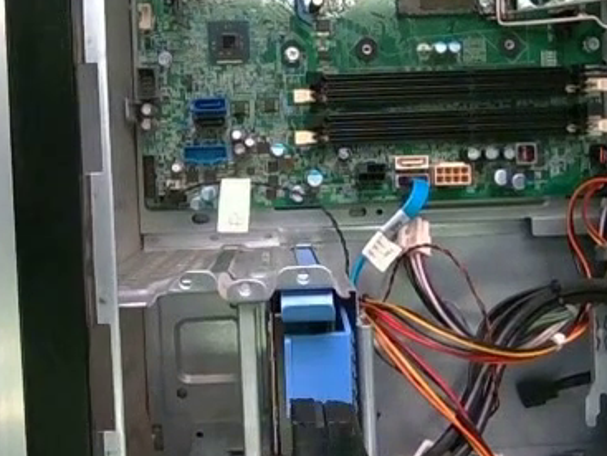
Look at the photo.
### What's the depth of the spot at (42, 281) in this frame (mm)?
186

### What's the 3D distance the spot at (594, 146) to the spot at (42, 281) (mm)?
284

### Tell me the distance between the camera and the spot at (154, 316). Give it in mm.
363

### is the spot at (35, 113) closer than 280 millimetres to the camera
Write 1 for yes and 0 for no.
1

